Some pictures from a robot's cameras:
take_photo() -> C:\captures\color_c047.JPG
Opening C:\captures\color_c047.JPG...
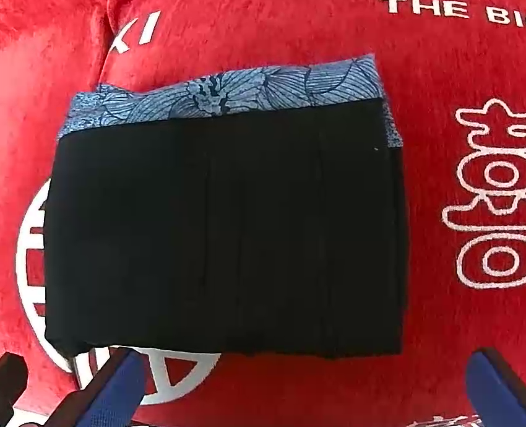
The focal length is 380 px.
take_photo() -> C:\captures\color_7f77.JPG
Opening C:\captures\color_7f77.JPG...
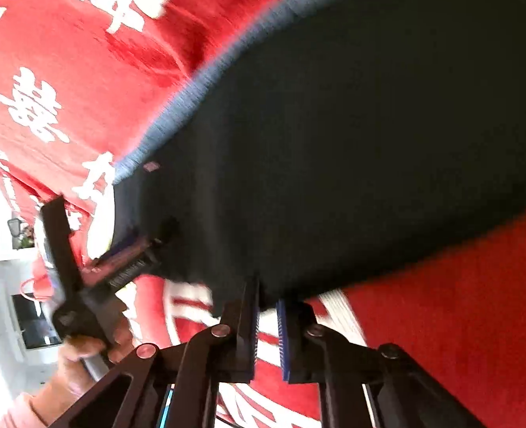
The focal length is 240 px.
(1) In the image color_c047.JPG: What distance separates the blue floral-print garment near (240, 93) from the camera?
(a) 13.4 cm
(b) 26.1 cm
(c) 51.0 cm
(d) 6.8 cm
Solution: b
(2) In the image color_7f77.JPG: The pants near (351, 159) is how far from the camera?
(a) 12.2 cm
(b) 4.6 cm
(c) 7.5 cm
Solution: a
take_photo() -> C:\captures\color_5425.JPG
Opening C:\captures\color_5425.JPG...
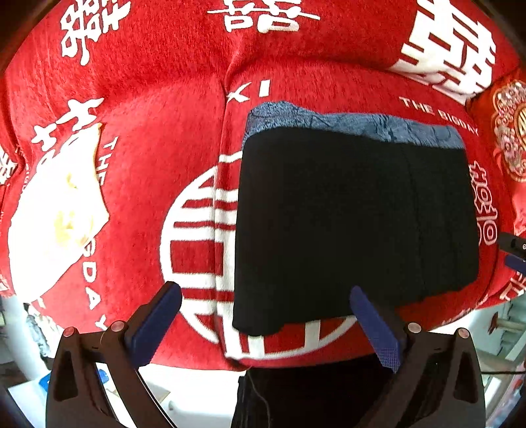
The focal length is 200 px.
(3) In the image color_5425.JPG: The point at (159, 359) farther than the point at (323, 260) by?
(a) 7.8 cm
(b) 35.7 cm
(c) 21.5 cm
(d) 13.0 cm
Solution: a
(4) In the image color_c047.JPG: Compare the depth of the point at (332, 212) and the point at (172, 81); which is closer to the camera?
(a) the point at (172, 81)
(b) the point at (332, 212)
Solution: b
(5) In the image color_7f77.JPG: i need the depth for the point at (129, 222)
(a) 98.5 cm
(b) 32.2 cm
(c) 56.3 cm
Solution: b
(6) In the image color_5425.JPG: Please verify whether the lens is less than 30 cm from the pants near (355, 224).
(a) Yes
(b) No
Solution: a
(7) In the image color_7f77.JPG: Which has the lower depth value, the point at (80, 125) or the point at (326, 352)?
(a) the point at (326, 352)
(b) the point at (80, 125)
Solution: a
